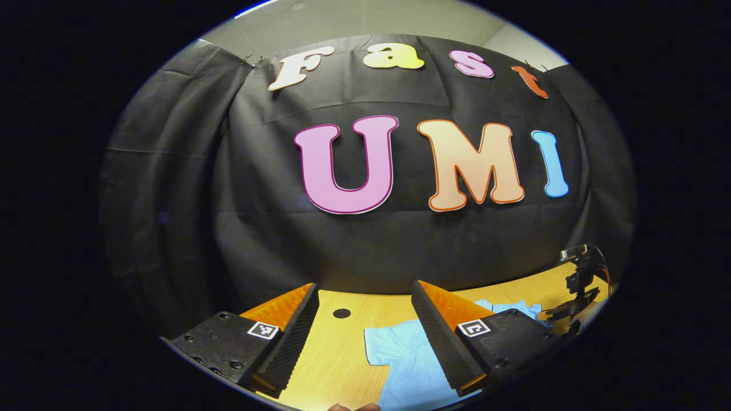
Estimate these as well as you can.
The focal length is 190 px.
(1) The tabletop at pixel (341, 313) is how far from the camera?
a. 27.0cm
b. 44.7cm
Solution: b
(2) Point (265, 319) is how far from the camera?
a. 7.5cm
b. 3.9cm
Solution: a
(3) Point (249, 174) is how far from the camera?
a. 52.6cm
b. 114.1cm
Solution: a
(4) Point (324, 209) is how far from the camera?
a. 51.0cm
b. 80.5cm
Solution: a
(5) Point (357, 315) is how far from the camera?
a. 43.2cm
b. 20.2cm
c. 9.4cm
Solution: a
